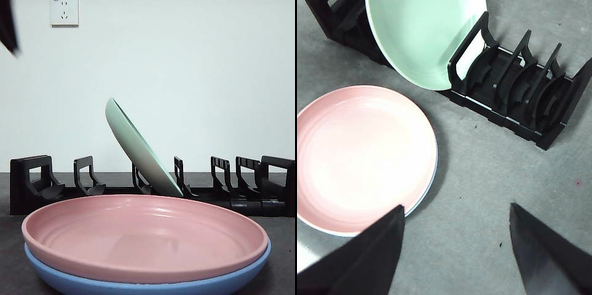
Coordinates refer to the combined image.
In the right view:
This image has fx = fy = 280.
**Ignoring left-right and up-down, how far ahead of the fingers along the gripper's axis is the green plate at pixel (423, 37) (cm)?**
Roughly 31.1 cm ahead of the tips.

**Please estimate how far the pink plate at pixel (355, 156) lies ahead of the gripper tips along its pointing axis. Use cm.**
It's 24.9 cm.

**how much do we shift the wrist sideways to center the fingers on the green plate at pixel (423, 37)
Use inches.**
Something like 1.8 in left.

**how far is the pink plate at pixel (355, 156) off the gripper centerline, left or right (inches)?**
5.4 in left.

